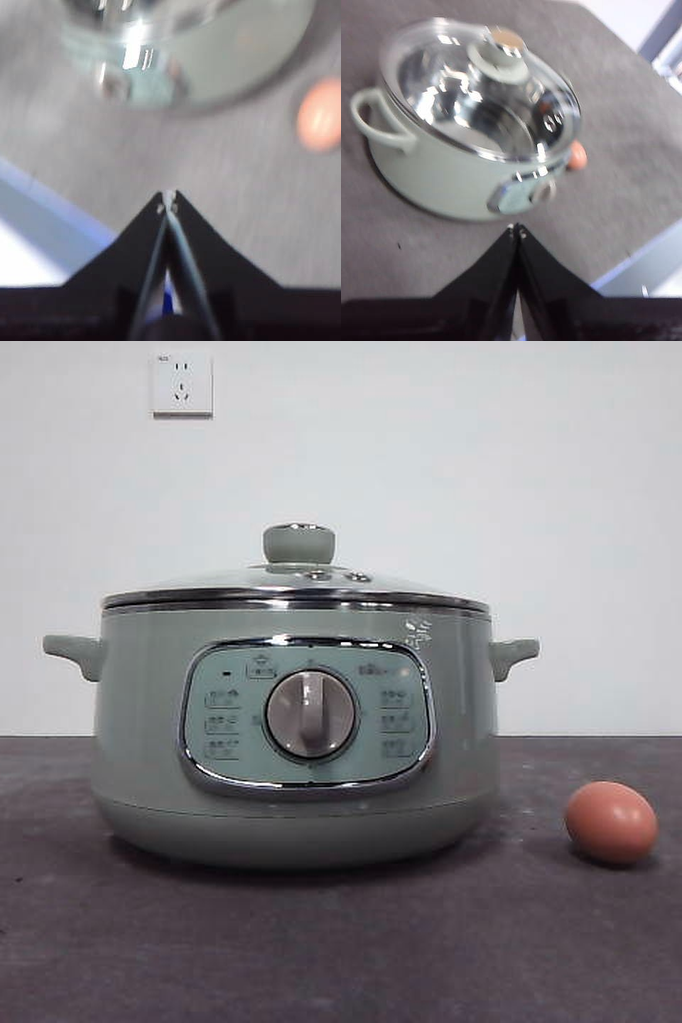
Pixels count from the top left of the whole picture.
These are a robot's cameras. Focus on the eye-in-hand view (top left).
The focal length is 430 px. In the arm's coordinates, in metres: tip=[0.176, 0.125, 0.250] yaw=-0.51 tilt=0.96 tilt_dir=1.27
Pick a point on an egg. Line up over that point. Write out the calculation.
Egg: at (327, 113)
Where the gripper would land: (257, 316)
Gap right in the picture ≈ 0.076 m
Gap up in the picture ≈ 0.140 m
Picture right, in the arm's axes = (cos(yaw), sin(yaw)) = (cos(-0.51), sin(-0.51)) = (0.873, -0.488)
Picture up, in the arm's axes = (-sin(yaw), cos(yaw)) = (0.488, 0.873)
Move = gap right · picture right + gap up · picture up = 0.076 · (0.873, -0.488) + 0.140 · (0.488, 0.873) = (0.135, 0.085) m
Goal = tip + move = (0.176, 0.125) + (0.135, 0.085) = (0.311, 0.210) m
Distance to move = √(0.135² + 0.085²) = 0.160 m
Already lined up (within 0.02 m)? 0.160 ≥ 0.02, so no
